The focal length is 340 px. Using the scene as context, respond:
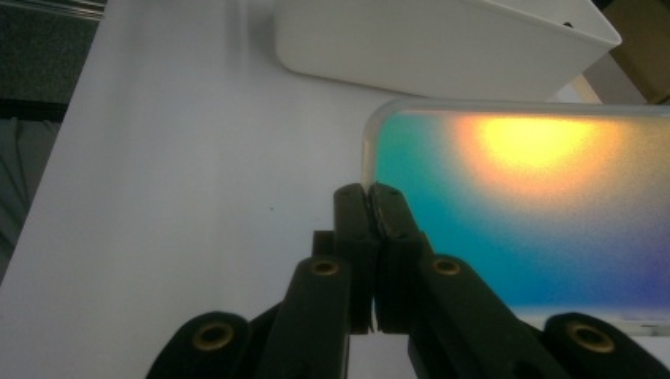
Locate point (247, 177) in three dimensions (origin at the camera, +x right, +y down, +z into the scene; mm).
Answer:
(-52, -7, 207)

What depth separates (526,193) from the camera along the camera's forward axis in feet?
0.32

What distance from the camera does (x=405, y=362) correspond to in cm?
18.3

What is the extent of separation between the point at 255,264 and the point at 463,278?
0.14 meters

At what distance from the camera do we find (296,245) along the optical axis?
0.20 m

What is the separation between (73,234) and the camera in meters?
0.16

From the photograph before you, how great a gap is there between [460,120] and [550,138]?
2.5 centimetres

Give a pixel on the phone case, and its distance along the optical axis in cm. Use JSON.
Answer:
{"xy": [536, 206], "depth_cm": 9.7}

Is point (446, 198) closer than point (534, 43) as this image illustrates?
Yes

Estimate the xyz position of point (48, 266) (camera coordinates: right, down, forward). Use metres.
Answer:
(-0.127, 0.034, 0.152)

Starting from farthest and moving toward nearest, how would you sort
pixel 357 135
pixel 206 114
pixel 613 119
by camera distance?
pixel 357 135 → pixel 206 114 → pixel 613 119

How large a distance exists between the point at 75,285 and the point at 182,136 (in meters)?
0.10

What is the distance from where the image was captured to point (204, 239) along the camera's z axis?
0.18 metres

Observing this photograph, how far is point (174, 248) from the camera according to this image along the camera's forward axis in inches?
6.81

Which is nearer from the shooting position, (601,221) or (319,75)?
(601,221)

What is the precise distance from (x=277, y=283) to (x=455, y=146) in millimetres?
123

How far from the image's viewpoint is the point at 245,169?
0.21 metres

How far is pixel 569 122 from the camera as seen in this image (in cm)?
9.1
